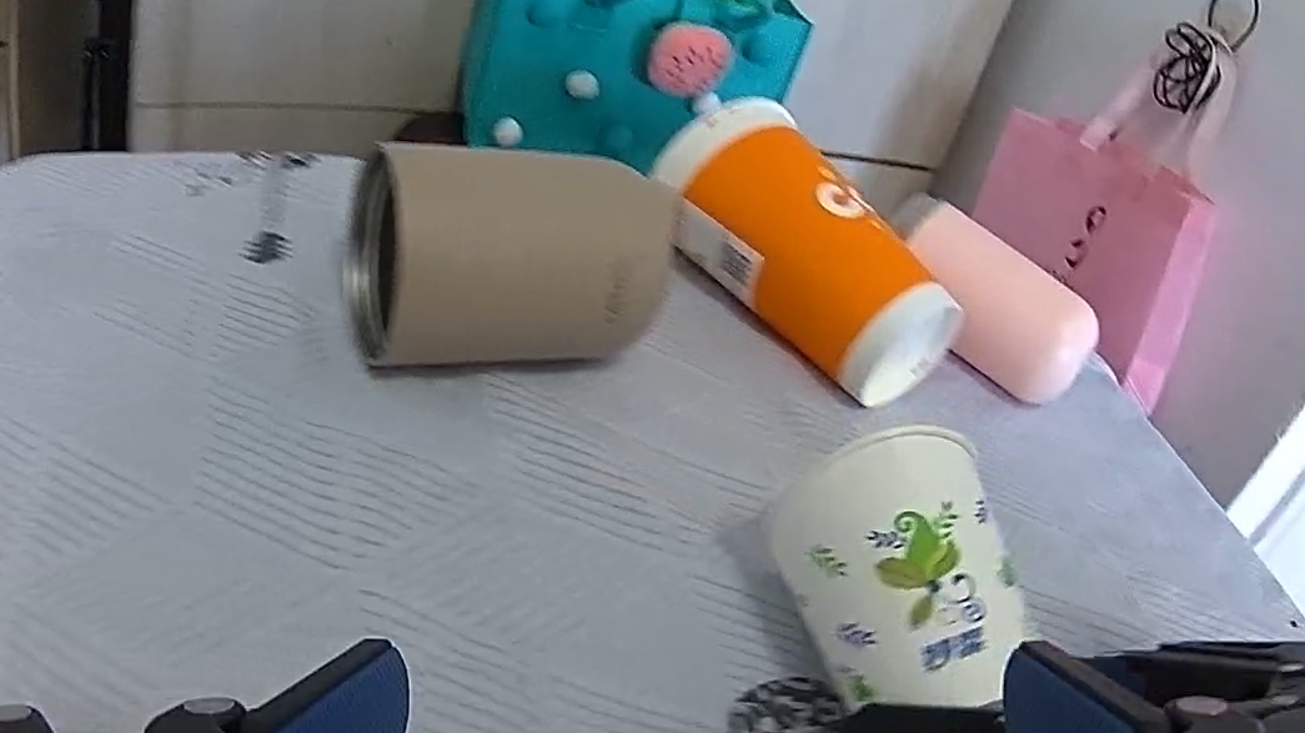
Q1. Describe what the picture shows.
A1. A beige tumbler, an orange and white cup and a pink cylindrical object lie on a table with a grey patterned cover, near a paper cup with a leaf design, with a teal bag and a pink bag behind them and gripper parts at the bottom edge.

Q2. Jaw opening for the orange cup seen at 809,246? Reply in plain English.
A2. I'd say 6.9cm.

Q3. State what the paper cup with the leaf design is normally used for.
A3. It is used for holding a drink.

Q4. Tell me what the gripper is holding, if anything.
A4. Nothing that can be seen

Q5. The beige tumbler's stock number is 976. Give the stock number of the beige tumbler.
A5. 976

